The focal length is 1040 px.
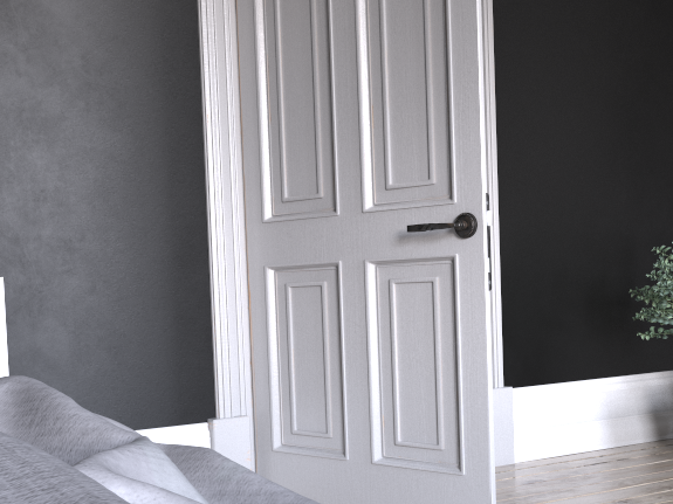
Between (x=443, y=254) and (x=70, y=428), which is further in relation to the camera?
(x=443, y=254)

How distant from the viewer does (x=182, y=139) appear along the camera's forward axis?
3.82 meters

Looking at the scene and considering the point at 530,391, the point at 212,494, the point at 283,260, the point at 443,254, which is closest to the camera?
the point at 212,494

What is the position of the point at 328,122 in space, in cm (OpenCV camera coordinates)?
(-3, -45, 367)

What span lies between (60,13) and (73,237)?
771 millimetres

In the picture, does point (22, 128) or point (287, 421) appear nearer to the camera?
point (22, 128)

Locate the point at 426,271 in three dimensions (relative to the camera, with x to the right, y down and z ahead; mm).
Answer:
(290, 66, 3385)

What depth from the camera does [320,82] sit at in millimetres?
3699

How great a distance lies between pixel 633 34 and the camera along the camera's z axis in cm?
510

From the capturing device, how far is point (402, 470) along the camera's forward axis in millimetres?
3431

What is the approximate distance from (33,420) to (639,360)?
4.35 meters

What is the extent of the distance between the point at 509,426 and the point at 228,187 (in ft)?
5.45

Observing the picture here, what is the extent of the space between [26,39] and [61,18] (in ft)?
0.49

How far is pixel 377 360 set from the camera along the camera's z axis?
3.52 m

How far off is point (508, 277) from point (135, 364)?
5.86ft

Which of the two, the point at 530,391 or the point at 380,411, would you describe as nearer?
the point at 380,411

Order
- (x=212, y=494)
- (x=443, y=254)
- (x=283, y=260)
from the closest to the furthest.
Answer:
(x=212, y=494)
(x=443, y=254)
(x=283, y=260)

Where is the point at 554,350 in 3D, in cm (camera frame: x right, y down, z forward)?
(99, 45, 477)

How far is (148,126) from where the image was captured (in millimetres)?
3751

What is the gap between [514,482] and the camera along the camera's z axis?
163 inches

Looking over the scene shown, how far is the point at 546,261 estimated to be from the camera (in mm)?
4756

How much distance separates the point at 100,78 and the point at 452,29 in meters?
1.24

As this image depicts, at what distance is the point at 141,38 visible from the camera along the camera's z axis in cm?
375
